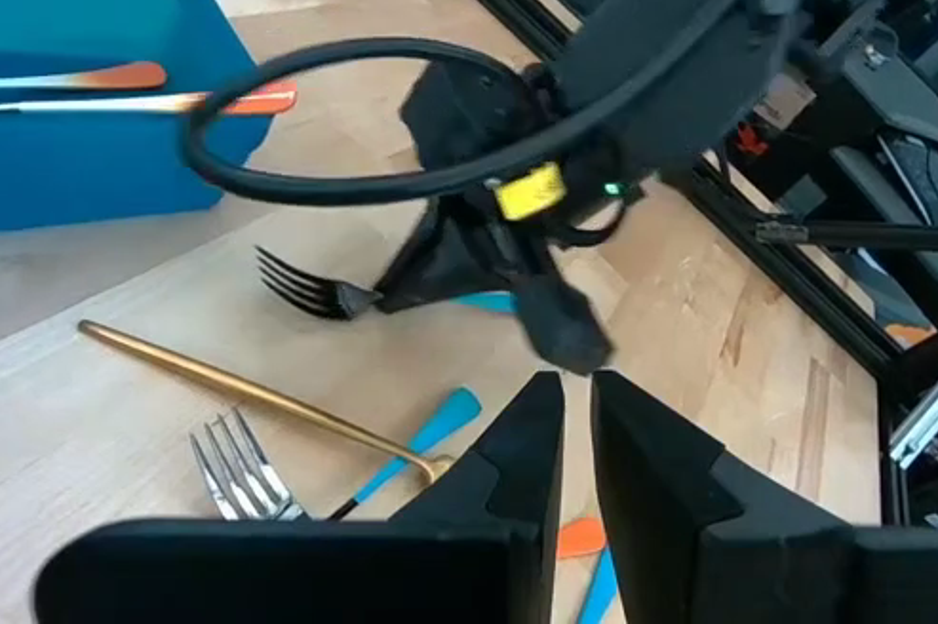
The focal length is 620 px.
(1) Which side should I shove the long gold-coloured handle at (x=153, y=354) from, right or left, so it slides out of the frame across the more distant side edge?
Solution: Left
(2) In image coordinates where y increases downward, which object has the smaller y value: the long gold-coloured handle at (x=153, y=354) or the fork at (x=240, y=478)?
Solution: The long gold-coloured handle
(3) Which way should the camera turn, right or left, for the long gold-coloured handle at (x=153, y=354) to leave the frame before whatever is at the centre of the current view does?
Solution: Right
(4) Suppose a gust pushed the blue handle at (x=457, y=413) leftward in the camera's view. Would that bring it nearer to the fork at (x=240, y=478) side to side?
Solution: Yes
